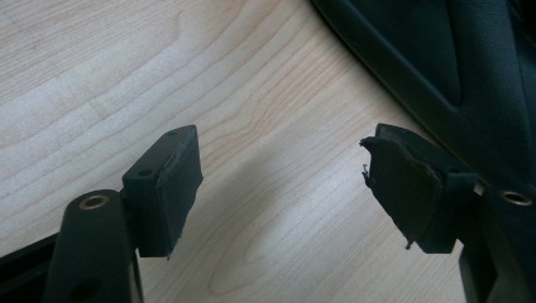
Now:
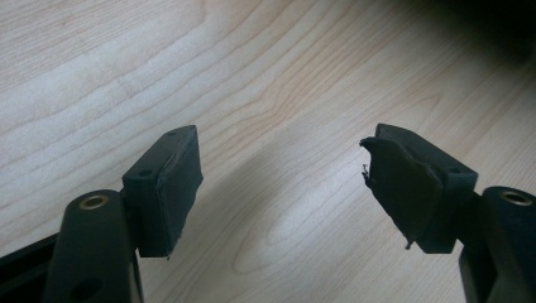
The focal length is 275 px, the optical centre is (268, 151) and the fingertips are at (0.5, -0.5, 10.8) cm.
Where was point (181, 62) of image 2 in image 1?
[154, 82]
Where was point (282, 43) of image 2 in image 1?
[258, 58]
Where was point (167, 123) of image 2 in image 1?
[141, 143]
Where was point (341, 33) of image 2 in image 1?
[320, 44]
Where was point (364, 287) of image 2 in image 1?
out of view
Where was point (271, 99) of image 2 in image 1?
[247, 115]
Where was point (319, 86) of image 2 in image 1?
[297, 100]
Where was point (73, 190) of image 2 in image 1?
[45, 215]
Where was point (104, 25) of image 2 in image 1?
[75, 48]
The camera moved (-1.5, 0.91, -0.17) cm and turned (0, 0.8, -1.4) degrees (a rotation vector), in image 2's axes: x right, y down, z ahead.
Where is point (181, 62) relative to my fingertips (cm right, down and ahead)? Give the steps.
Match in image 1: (154, 82)
Lens distortion: small
With the camera's turn undone = (154, 82) rotated by (0, -0.8, 1.4) degrees = (151, 79)
Parallax in x = 151 - 181 = -30 px
Pixels from centre = 151 - 268 = -117 px
Depth = (focal length * move right - pixels from centre * move ahead) / parallax = (275 * (-1.5) - (-117) * (-0.17)) / (-30) = (-412.5 - 19.89) / (-30) = -432.39 / (-30) = 14.4 cm
Right of the camera = (x - centre x) * depth / focal length = (181 - 268) * 14.4 / 275 = -4.6 cm
Down from the camera = (y - centre y) * depth / focal length = (62 - 151) * 14.4 / 275 = -4.7 cm
Offset = (right, down, depth) - fingertips = (-4.6, -4.7, 14.4) - (0.5, -0.5, 10.8) = (-5.1, -4.2, 3.6) cm
Between the fingers? no
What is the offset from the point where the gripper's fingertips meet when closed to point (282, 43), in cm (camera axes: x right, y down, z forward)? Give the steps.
Match in image 1: (258, 58)
Lens distortion: small
With the camera's turn undone = (258, 58) rotated by (0, -0.8, 1.4) degrees = (256, 58)
Parallax in x = 256 - 282 = -26 px
Pixels from centre = 256 - 268 = -12 px
Depth = (focal length * move right - pixels from centre * move ahead) / parallax = (275 * (-1.5) - (-12) * (-0.17)) / (-26) = (-412.5 - 2.04) / (-26) = -414.54 / (-26) = 15.9 cm
Right of the camera = (x - centre x) * depth / focal length = (282 - 268) * 15.9 / 275 = 0.8 cm
Down from the camera = (y - centre y) * depth / focal length = (43 - 151) * 15.9 / 275 = -6.2 cm
Offset = (right, down, depth) - fingertips = (0.8, -6.2, 15.9) - (0.5, -0.5, 10.8) = (0.3, -5.7, 5.1) cm
Between the fingers? no
